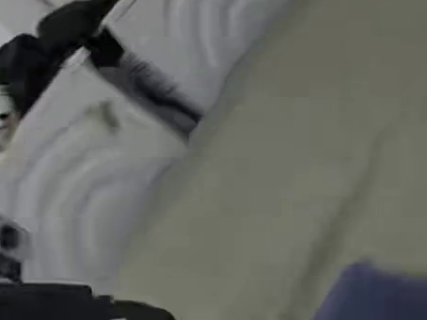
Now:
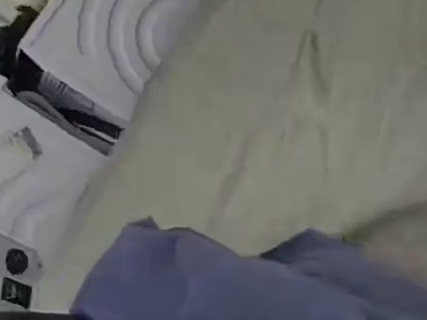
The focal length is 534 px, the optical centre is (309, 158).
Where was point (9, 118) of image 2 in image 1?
[88, 92]
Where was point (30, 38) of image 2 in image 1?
[115, 15]
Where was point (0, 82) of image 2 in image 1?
[82, 55]
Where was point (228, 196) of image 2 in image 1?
[358, 198]
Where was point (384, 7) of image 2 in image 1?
out of view
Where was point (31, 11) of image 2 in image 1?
out of view
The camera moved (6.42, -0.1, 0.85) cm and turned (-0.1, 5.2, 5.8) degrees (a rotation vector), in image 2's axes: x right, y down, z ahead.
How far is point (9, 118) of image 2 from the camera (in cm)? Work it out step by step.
Match in image 1: (88, 92)
Lens distortion: too large to triangulate
Depth by eye ~ 115.5 cm
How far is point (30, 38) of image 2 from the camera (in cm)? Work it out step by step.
Match in image 1: (115, 15)
Lens distortion: too large to triangulate
Depth by eye ~ 121.4 cm
